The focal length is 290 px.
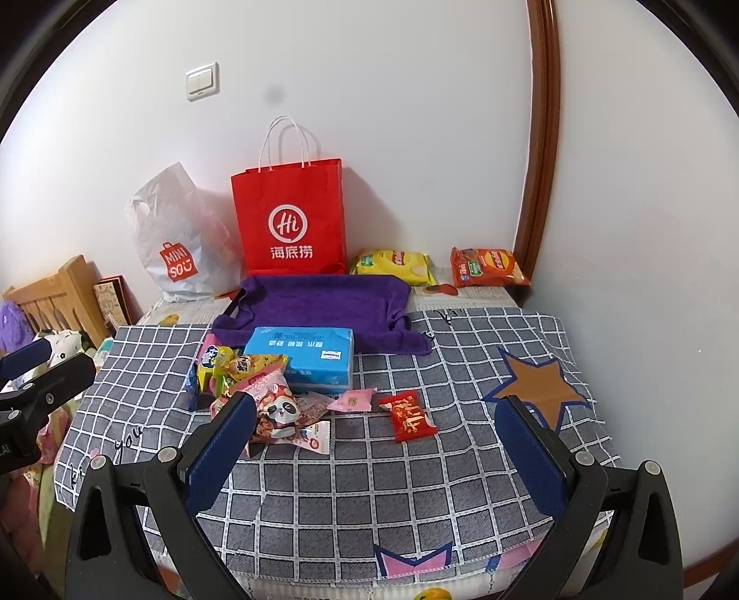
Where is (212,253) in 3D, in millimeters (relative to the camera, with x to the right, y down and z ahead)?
(-355, -132, 544)

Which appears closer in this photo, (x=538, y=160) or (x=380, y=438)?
(x=380, y=438)

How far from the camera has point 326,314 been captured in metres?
0.540

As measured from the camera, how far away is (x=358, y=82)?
458 mm

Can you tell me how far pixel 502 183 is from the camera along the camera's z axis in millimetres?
606

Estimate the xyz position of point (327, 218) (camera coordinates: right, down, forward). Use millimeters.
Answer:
(-93, -188, 539)

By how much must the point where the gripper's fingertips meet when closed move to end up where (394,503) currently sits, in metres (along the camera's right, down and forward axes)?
(0.020, 0.169, 0.129)

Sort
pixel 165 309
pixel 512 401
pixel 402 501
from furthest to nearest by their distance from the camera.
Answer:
pixel 165 309
pixel 402 501
pixel 512 401

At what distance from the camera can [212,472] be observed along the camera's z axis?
0.067 m

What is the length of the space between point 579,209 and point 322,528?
2.288 ft

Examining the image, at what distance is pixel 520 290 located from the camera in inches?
28.40

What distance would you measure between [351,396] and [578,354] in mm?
489

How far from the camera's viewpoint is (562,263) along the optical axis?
1.792 feet

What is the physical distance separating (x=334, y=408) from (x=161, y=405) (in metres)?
0.285

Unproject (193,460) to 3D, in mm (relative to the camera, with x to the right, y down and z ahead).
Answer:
(-51, 42, 61)

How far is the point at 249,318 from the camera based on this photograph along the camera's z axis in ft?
1.701

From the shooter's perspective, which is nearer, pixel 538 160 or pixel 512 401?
pixel 512 401

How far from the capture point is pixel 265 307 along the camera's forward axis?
22.15 inches

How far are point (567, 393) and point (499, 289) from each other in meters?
0.340

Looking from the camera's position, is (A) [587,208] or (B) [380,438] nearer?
(B) [380,438]

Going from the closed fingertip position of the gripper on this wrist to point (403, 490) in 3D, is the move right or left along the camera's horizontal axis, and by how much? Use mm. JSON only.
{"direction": "right", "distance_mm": 31}

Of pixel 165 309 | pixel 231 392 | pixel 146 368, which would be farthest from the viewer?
pixel 165 309

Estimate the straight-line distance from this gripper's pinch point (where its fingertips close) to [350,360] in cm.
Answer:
25.6

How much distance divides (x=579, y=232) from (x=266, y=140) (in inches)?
28.01

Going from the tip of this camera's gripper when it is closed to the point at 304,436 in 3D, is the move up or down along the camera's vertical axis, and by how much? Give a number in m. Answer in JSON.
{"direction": "down", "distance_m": 0.106}

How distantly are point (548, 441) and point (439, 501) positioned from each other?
0.248 m

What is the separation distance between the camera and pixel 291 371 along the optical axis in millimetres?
357
